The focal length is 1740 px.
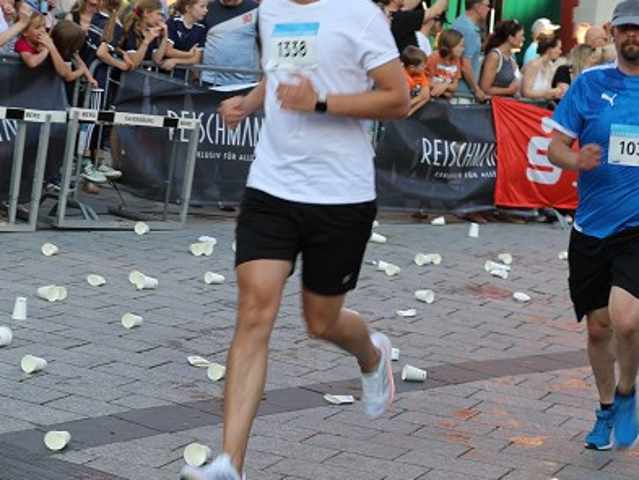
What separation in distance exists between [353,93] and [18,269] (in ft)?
17.0

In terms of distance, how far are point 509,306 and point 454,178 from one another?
16.9ft

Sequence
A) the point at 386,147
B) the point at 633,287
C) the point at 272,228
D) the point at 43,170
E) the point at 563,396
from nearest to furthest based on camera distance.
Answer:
1. the point at 272,228
2. the point at 633,287
3. the point at 563,396
4. the point at 43,170
5. the point at 386,147

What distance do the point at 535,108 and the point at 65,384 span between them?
401 inches

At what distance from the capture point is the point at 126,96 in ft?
44.7

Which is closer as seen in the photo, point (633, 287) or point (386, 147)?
point (633, 287)

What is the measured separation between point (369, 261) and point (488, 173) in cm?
425

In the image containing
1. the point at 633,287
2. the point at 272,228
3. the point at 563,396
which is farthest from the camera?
the point at 563,396

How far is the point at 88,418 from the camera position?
23.2 feet

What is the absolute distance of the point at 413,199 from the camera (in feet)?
53.2

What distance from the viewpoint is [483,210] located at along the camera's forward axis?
17.0 m

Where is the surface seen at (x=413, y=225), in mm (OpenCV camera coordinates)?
(860, -133, 15833)

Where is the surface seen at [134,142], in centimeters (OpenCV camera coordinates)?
(-146, -77, 1370)

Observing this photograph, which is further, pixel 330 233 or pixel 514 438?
pixel 514 438

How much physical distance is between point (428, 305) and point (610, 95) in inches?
150

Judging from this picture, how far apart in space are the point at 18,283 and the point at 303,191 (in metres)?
4.55

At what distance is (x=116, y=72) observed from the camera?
13.9 metres

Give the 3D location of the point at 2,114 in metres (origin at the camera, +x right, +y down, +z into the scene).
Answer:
(-2.17, -0.86, 11.88)

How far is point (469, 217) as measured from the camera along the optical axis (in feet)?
55.8

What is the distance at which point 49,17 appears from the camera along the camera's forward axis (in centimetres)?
1360

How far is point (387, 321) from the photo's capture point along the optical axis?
10.4 m

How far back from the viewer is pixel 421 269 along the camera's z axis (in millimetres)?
12895
